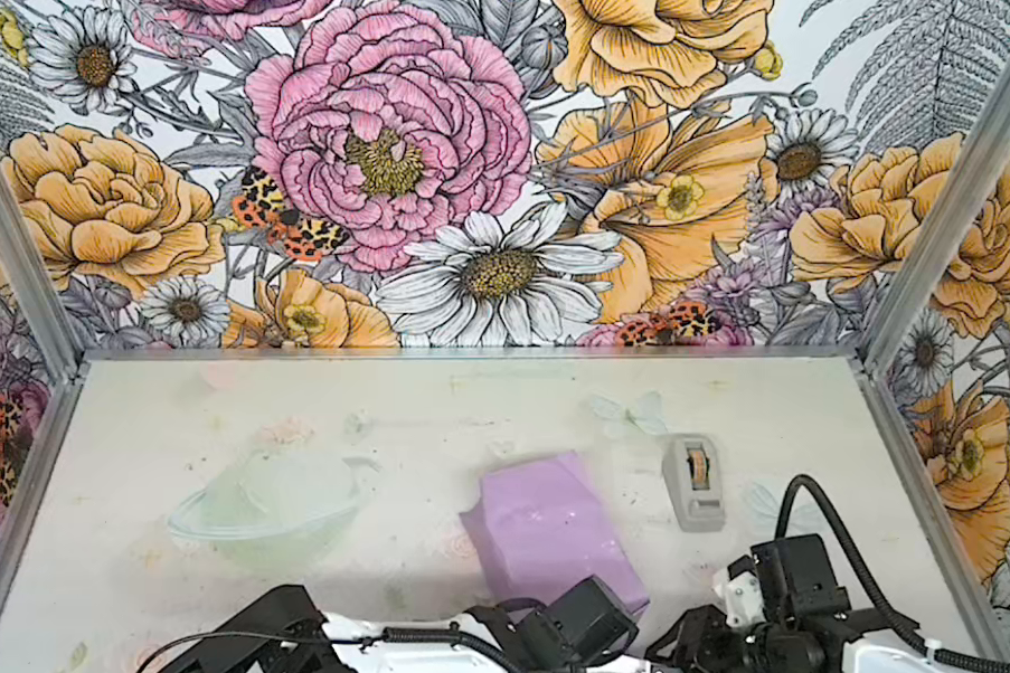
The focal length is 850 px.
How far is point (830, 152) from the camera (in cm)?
105.1
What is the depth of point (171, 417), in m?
1.18
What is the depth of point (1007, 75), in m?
0.97
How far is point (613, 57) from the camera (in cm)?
96.4
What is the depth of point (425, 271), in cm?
117.9
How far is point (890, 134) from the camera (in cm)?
103.6
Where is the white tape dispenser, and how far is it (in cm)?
(688, 466), 106.1 cm
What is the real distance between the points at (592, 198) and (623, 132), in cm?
9.6
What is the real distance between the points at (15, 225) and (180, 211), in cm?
21.0
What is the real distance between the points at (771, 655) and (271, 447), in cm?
66.9
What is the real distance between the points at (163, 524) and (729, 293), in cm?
83.7
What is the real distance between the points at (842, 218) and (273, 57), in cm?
75.2
